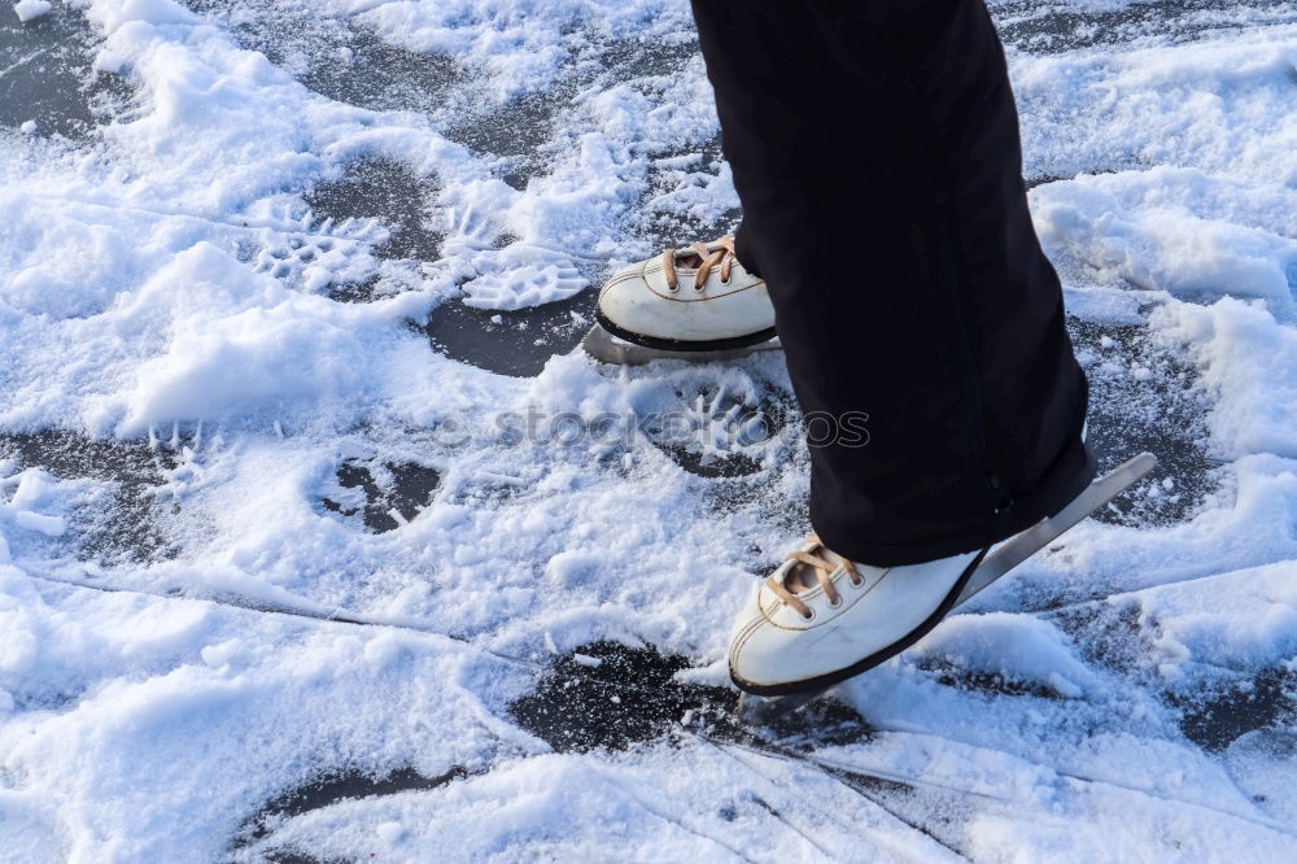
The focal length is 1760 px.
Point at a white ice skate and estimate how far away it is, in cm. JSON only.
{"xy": [873, 605], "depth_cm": 100.1}
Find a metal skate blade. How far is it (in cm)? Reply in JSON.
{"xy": [987, 570], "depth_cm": 104.2}
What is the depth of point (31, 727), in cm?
101.4
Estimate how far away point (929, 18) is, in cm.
85.0
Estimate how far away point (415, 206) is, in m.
1.395
